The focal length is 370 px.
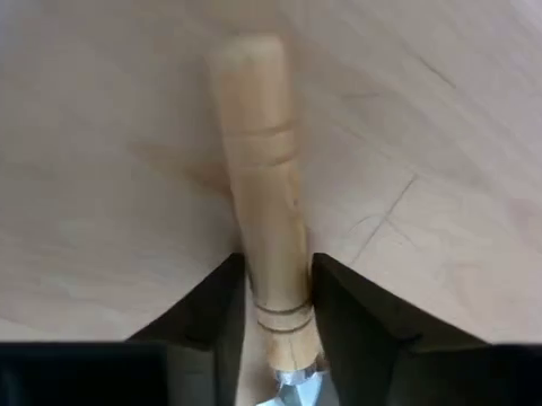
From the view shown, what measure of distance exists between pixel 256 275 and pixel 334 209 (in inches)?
1.22

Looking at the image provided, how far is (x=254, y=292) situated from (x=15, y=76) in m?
0.077

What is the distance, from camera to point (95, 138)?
8.4cm

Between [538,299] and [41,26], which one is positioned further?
[538,299]

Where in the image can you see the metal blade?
[299,393]

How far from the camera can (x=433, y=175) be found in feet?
0.372

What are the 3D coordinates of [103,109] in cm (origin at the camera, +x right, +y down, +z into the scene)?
(-3.9, -2.2, 8.2)

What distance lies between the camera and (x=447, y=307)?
5.39 inches

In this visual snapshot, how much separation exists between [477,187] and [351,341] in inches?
2.89

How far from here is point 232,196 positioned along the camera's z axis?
0.316 ft

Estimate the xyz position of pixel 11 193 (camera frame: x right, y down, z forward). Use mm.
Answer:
(-63, -2, 84)

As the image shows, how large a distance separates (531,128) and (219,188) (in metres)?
0.096

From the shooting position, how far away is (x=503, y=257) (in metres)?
0.134

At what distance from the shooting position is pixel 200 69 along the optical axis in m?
0.085

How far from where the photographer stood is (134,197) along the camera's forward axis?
9.2 centimetres

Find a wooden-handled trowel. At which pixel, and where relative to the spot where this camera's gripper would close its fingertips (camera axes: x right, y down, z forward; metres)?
(262, 169), offset (-0.004, -0.028, -0.024)

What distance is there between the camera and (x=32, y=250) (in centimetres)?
9.0

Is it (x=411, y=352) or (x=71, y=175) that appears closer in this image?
(x=411, y=352)

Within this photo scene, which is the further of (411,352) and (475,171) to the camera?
(475,171)
